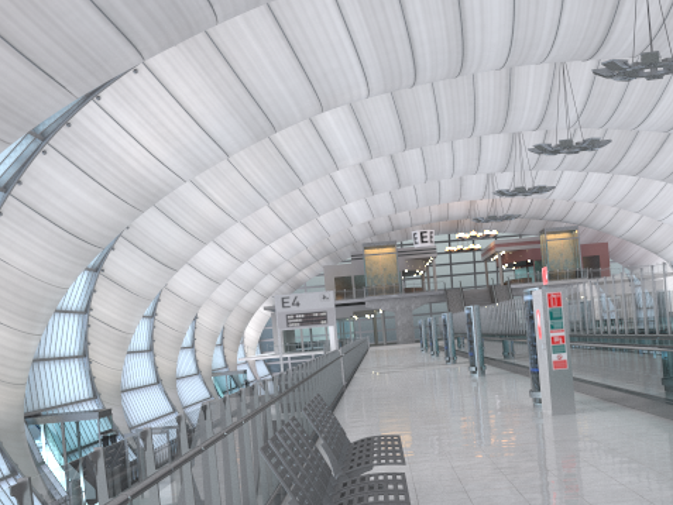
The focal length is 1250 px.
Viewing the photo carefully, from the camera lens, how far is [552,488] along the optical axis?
1006 cm

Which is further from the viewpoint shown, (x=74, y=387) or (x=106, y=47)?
(x=74, y=387)

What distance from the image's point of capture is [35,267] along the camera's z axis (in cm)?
4773

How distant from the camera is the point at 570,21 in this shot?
46843 millimetres

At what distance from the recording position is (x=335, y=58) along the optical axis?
46.3 m

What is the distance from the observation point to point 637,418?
624 inches

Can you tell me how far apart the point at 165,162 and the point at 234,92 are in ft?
13.4

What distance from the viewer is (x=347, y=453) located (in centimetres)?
1034

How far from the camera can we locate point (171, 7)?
101 ft

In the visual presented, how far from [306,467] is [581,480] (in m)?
4.03

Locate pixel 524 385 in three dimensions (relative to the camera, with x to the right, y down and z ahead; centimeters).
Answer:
(397, 282, 2615)

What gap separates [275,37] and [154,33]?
13.1 meters

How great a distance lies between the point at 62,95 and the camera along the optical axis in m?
32.4

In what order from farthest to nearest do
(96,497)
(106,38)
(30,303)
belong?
1. (30,303)
2. (106,38)
3. (96,497)

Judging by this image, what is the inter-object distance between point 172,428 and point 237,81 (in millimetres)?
39959

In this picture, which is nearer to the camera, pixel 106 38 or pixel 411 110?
pixel 106 38

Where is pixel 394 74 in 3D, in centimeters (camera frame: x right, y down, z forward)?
(227, -689, 4887)

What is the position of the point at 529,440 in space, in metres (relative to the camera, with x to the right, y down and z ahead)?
(2.23, 2.17, 14.23)

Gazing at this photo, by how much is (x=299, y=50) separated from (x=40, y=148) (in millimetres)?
9601

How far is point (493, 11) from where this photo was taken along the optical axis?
45.5 m

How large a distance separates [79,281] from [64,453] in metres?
11.2

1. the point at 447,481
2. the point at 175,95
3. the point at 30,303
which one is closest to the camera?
the point at 447,481

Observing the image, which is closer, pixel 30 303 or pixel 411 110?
pixel 30 303
